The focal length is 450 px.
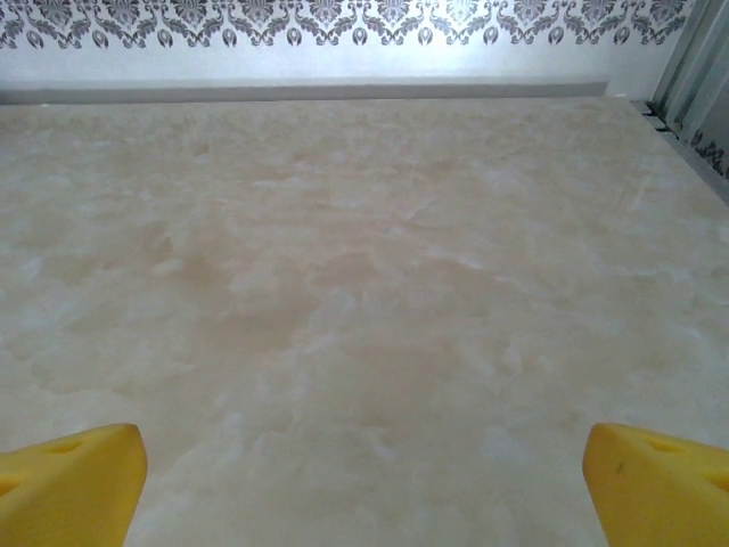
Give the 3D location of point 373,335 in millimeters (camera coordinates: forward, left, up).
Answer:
(225, -4, -29)

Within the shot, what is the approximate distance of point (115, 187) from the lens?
317 mm

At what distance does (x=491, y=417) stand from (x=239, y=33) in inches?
15.36

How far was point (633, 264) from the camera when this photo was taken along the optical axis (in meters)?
0.259

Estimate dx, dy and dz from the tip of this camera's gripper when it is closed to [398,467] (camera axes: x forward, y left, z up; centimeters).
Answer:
(8.7, -1.3, -4.1)

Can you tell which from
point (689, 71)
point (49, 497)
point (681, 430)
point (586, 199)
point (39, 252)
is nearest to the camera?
point (49, 497)

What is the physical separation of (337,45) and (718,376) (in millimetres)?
382

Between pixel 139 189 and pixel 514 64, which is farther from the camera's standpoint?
pixel 514 64

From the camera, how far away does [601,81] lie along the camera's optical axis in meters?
0.434

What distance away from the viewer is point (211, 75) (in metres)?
0.429

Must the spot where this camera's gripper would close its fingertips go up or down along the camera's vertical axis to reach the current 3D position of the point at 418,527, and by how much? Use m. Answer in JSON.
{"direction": "down", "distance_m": 0.057}

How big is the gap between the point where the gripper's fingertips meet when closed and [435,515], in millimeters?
95

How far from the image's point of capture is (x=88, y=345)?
0.222m

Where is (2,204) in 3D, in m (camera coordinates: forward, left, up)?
(0.303, 0.248, 0.051)

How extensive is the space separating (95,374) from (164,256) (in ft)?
0.266

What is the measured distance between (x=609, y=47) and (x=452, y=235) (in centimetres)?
28.9

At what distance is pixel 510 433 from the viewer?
0.189 meters

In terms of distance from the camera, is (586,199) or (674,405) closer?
(674,405)

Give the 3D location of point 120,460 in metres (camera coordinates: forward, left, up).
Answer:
(0.085, 0.047, -0.035)

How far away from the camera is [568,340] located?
0.729ft

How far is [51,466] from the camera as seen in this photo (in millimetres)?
71

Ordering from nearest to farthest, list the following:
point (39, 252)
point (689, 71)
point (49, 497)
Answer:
1. point (49, 497)
2. point (39, 252)
3. point (689, 71)

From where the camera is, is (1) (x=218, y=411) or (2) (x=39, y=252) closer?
(1) (x=218, y=411)

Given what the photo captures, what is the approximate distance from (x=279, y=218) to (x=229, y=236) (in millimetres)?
34

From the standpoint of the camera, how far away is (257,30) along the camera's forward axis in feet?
1.317

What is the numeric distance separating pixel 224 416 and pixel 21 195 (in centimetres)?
24.4

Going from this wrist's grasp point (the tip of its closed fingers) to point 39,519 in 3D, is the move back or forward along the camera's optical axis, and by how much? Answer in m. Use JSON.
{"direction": "back", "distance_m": 0.029}
